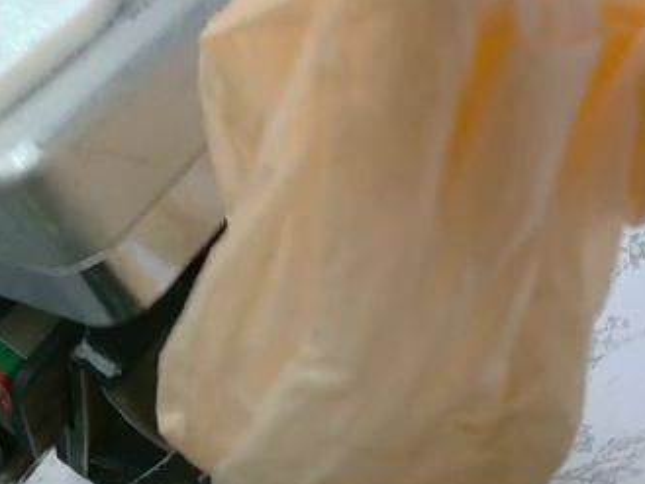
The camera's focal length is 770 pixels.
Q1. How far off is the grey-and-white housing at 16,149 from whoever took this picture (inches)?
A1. 2.9 in

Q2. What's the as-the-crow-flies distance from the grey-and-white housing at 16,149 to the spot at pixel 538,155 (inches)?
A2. 2.0 in

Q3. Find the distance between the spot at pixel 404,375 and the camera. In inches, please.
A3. 2.9 in

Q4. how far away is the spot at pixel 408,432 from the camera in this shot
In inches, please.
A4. 2.9 in

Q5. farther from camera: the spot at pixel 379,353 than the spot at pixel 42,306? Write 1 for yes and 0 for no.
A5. 0

